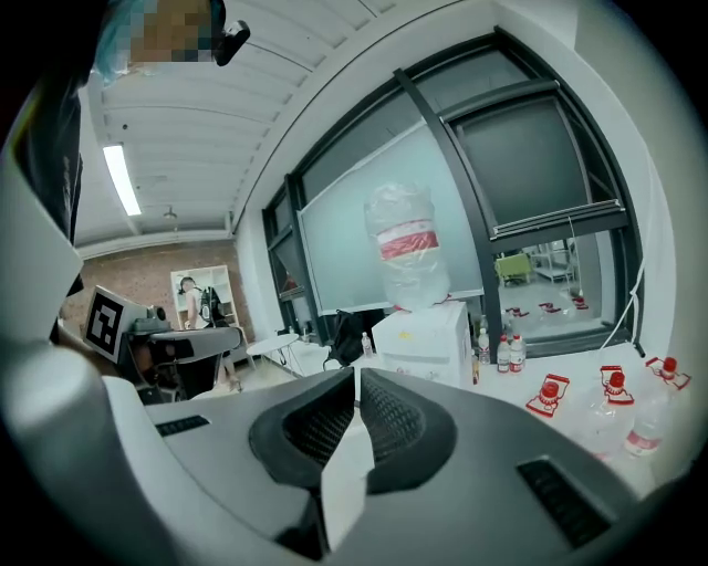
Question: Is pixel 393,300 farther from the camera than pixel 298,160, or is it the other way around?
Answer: Pixel 298,160 is further away.

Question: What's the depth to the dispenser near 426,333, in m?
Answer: About 0.51 metres from the camera.

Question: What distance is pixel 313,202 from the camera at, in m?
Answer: Estimated at 1.84 metres.

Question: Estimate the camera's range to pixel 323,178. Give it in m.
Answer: I'd say 1.75 metres.

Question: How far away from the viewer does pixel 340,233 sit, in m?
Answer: Around 1.62 metres.

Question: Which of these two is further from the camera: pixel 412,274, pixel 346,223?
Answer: Pixel 346,223 is the more distant one.

